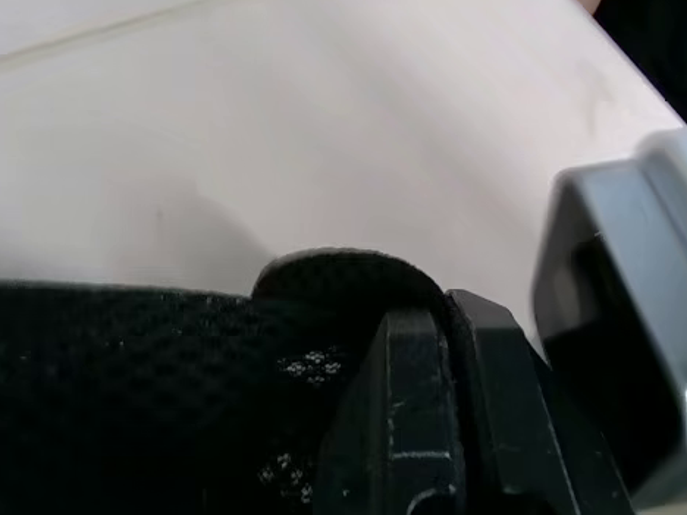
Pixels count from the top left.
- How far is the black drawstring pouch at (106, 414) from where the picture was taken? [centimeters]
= 8.6
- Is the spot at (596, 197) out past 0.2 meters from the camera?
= no
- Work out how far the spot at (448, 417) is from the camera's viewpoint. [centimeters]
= 6.1
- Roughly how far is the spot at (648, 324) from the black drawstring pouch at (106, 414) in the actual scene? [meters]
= 0.076
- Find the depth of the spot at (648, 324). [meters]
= 0.071
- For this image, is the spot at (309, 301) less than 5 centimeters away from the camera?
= no
